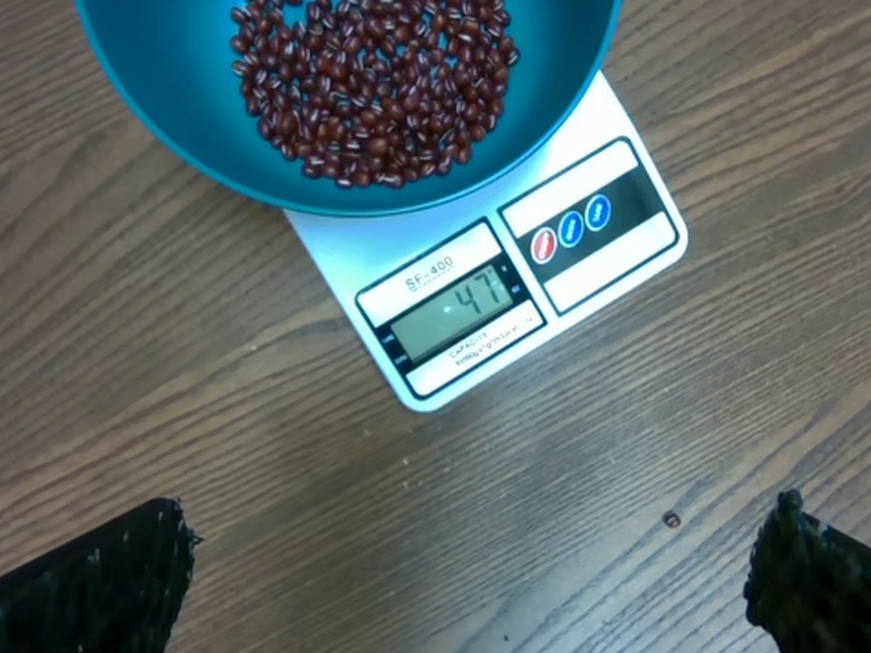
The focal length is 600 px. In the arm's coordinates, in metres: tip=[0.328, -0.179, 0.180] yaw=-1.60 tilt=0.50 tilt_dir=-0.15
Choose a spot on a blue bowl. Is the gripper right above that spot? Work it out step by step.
Blue bowl: at (160, 32)
Going straight down, the gripper lands at: (454, 413)
Gap right in the picture: about -0.106 m
Gap up in the picture: about 0.140 m
Picture right, in the arm's axes = (cos(yaw), sin(yaw)) = (cos(-1.60), sin(-1.60)) = (-0.029, -1.000)
Picture up, in the arm's axes = (-sin(yaw), cos(yaw)) = (1.000, -0.029)
Move = gap right * picture right + gap up * picture up = -0.106 * (-0.029, -1.000) + 0.140 * (1.000, -0.029) = (0.143, 0.102) m
New position = tip + move = (0.328, -0.179) + (0.143, 0.102) = (0.471, -0.077) m
Length of the move = sqrt(0.143^2 + 0.102^2) = 0.176 m
Lined up (within 0.02 m)? 0.176 >= 0.02, so no
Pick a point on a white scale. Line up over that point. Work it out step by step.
White scale: at (470, 277)
Going straight down, the gripper lands at: (454, 413)
Gap right in the picture: about 0.006 m
Gap up in the picture: about 0.062 m
Picture right, in the arm's axes = (cos(yaw), sin(yaw)) = (cos(-1.60), sin(-1.60)) = (-0.029, -1.000)
Picture up, in the arm's axes = (-sin(yaw), cos(yaw)) = (1.000, -0.029)
Move = gap right * picture right + gap up * picture up = 0.006 * (-0.029, -1.000) + 0.062 * (1.000, -0.029) = (0.062, -0.008) m
New position = tip + move = (0.328, -0.179) + (0.062, -0.008) = (0.390, -0.187) m
Length of the move = sqrt(0.062^2 + (-0.008)^2) = 0.063 m
Lined up before the move (within 0.02 m)? 0.063 >= 0.02, so no
